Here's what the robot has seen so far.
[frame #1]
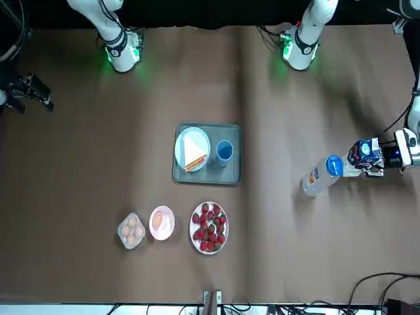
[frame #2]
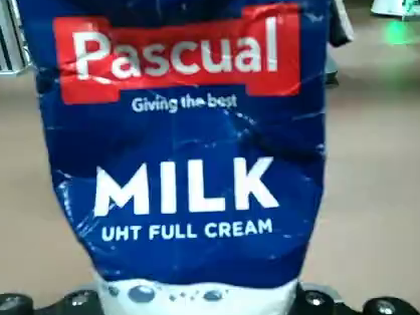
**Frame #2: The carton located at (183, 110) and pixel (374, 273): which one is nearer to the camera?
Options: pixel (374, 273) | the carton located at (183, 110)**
the carton located at (183, 110)

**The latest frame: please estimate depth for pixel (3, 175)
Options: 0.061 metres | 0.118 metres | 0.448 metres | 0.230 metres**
0.448 metres

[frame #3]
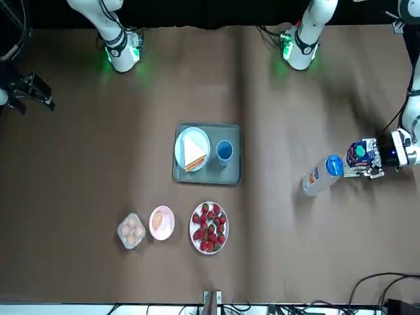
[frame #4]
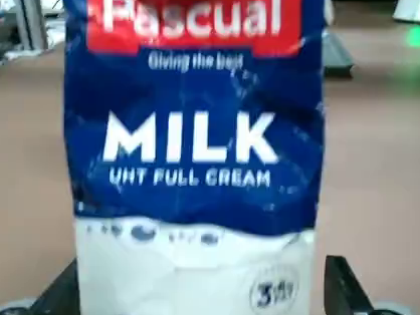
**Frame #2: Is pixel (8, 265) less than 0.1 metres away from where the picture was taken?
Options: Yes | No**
No

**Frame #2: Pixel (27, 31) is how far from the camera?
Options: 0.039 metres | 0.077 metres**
0.077 metres

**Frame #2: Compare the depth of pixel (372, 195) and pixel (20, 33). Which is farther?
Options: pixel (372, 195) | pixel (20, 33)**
pixel (20, 33)

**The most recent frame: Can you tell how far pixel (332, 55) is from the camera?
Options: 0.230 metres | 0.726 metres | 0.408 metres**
0.726 metres

